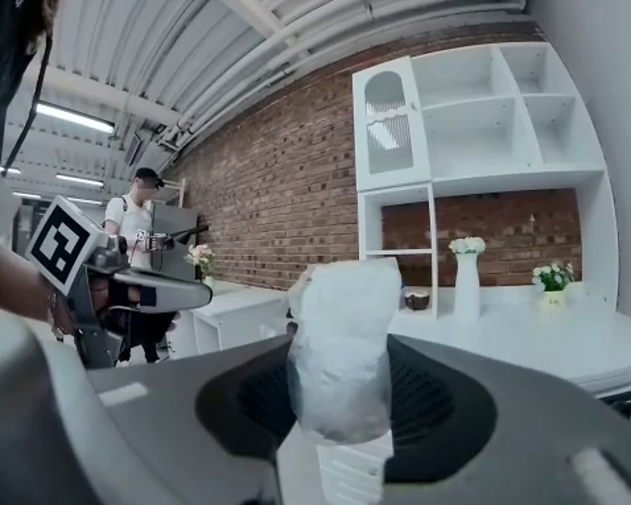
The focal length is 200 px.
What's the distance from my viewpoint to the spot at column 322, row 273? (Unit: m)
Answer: 0.100 metres
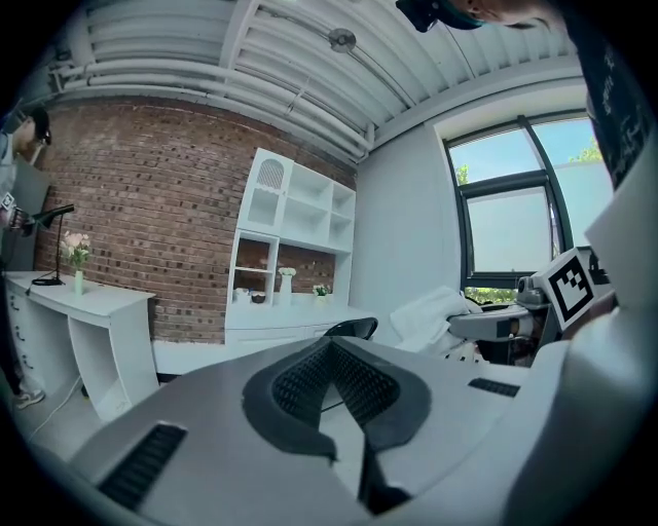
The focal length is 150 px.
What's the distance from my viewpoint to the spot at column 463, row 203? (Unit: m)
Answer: 1.140 metres
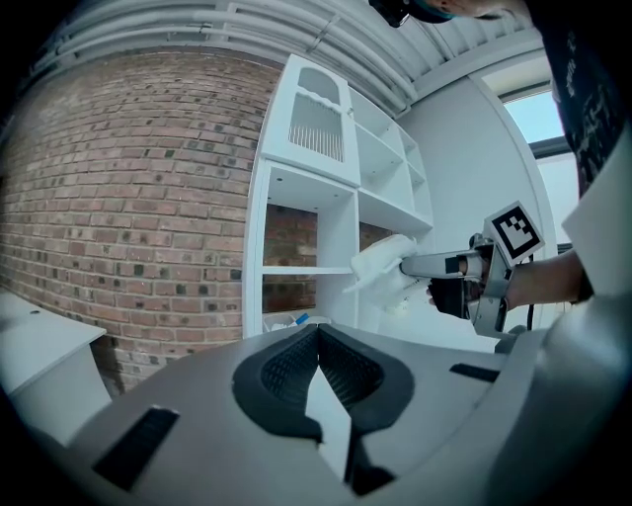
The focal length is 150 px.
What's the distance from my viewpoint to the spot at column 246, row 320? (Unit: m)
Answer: 0.270 metres
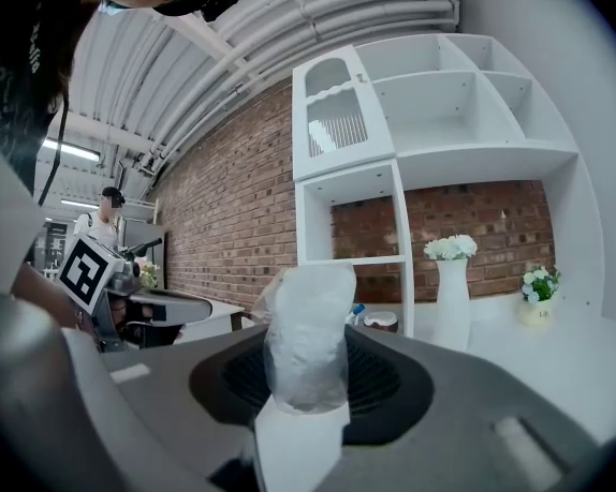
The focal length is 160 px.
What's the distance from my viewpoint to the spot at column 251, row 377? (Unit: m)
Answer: 0.065 metres
